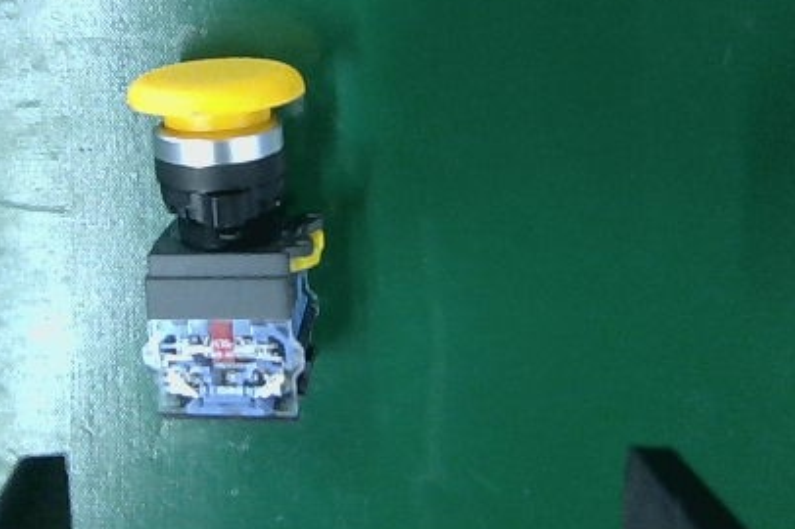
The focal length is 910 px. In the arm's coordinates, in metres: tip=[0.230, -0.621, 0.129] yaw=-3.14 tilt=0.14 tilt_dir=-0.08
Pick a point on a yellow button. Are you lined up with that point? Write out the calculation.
Yellow button: at (212, 95)
Where the gripper would land: (361, 355)
Gap right in the image ~ -0.029 m
Gap up in the image ~ 0.066 m
Image right, in the arm's axes = (cos(yaw), sin(yaw)) = (cos(-3.14), sin(-3.14)) = (-1.000, -0.002)
Image up, in the arm's axes = (-sin(yaw), cos(yaw)) = (0.002, -1.000)
Move = gap right * image right + gap up * image up = -0.029 * (-1.000, -0.002) + 0.066 * (0.002, -1.000) = (0.029, -0.066) m
New position = tip + move = (0.230, -0.621) + (0.029, -0.066) = (0.259, -0.687) m
Distance to move = sqrt(0.029**2 + (-0.066)**2) = 0.072 m
Lined up (within 0.02 m)? 0.072 >= 0.02, so no
